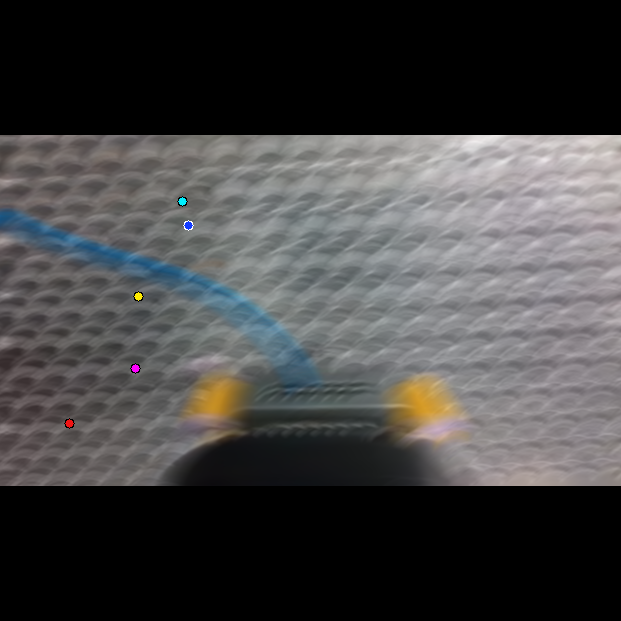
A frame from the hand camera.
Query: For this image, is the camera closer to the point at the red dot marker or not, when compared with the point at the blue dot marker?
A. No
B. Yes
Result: A
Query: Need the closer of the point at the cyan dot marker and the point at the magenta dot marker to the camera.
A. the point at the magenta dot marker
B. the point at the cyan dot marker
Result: B
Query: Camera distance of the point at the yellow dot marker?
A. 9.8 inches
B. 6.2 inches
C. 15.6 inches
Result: A
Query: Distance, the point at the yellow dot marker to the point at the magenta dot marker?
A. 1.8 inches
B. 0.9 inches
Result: A
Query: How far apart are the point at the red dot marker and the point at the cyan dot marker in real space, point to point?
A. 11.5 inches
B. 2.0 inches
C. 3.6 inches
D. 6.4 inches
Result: D
